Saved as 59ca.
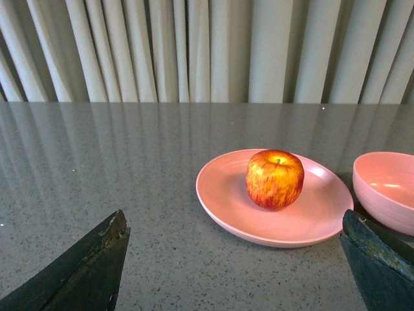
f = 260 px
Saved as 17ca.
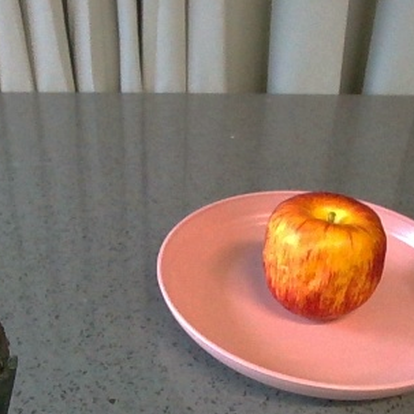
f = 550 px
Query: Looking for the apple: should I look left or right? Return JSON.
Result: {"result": "right"}
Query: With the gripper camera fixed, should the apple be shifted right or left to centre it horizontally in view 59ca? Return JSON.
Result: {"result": "left"}
